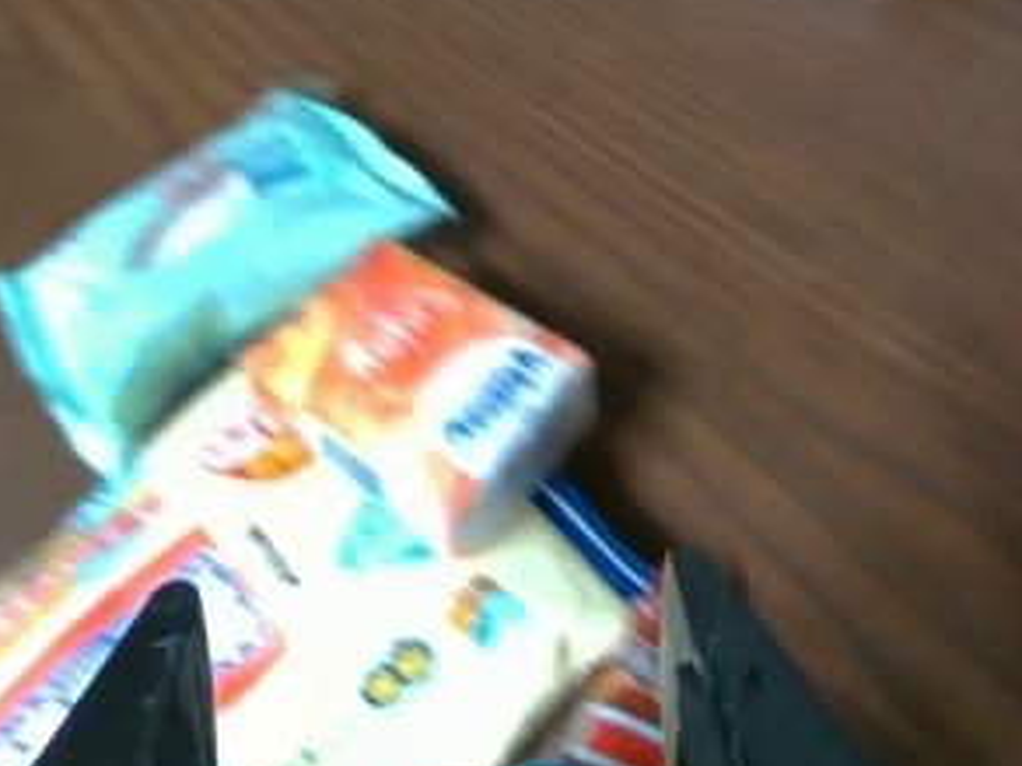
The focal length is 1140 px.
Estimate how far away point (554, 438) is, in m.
0.266
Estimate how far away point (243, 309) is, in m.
0.310
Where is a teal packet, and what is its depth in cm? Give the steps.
Position in the image: (183, 267)
Edge pixels: (39, 386), (370, 129)
Apparent span = sqrt((370 - 39)^2 + (386 - 129)^2) = 419 px
Real span ≈ 12.1 cm
Distance from the camera = focal length * real span / apparent span = 1140 * 12.1 / 419 = 32.9 cm
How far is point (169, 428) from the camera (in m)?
0.310
